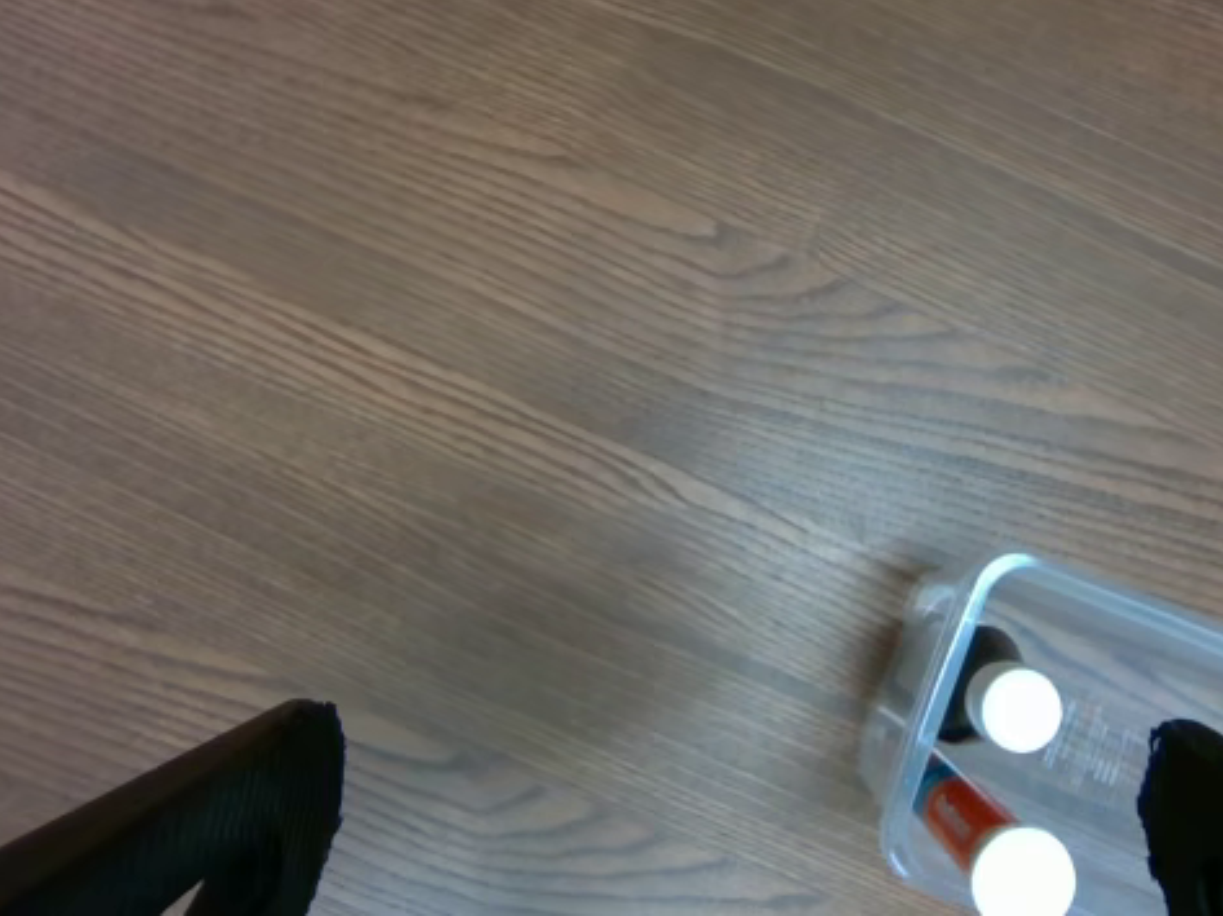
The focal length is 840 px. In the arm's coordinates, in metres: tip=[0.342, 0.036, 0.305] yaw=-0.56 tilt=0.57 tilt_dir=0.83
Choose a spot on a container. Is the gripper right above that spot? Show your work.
Container: at (945, 681)
Spot straight below the gripper: (663, 589)
Gap right in the image ≈ 0.106 m
Gap up in the image ≈ -0.030 m
Image right, in the arm's axes = (cos(yaw), sin(yaw)) = (cos(-0.56), sin(-0.56)) = (0.847, -0.531)
Image up, in the arm's axes = (-sin(yaw), cos(yaw)) = (0.531, 0.847)
Move = gap right * image right + gap up * image up = 0.106 * (0.847, -0.531) + (-0.030) * (0.531, 0.847) = (0.074, -0.082) m
Goal = tip + move = (0.342, 0.036) + (0.074, -0.082) = (0.416, -0.046) m
Length of the move = sqrt(0.074^2 + (-0.082)^2) = 0.110 m
Lined up (within 0.02 m)? 0.110 >= 0.02, so no
